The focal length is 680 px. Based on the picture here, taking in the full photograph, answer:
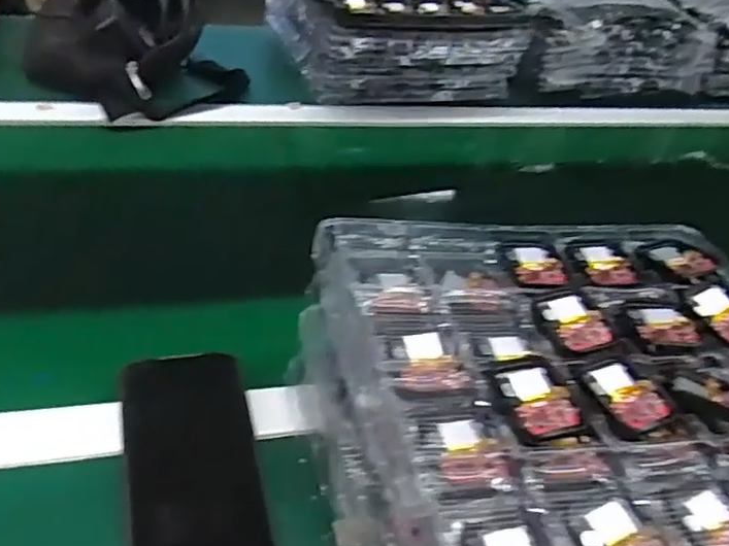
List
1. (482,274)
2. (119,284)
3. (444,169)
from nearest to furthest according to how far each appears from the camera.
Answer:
1. (482,274)
2. (119,284)
3. (444,169)

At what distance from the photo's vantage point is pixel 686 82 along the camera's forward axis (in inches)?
39.65

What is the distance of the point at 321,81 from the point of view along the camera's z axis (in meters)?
0.82

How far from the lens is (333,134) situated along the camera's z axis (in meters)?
0.91

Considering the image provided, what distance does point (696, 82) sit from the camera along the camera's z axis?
1019 mm

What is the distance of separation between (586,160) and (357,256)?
29.69 inches

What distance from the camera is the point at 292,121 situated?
829 millimetres

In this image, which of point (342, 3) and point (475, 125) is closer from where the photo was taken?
point (342, 3)

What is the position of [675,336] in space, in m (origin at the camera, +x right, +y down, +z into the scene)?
(0.171, 0.035, 0.380)

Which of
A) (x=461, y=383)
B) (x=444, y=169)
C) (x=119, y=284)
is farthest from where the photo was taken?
(x=444, y=169)

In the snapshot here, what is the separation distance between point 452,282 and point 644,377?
0.386 feet

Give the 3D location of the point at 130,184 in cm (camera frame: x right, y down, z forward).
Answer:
(-30.1, -11.3, 85.3)

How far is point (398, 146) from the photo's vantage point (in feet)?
3.06

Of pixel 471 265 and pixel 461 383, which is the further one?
pixel 471 265

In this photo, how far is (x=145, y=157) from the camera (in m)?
0.85

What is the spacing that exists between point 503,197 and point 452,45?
0.27 metres

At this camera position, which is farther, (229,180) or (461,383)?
(229,180)

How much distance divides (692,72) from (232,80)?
66.0 cm

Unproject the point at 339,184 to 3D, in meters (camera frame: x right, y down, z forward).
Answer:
(-0.035, -0.123, 0.942)

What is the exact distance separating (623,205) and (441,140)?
342 millimetres

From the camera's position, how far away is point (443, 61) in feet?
2.76

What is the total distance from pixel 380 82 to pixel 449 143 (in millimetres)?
163

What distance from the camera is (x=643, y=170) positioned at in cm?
108.3
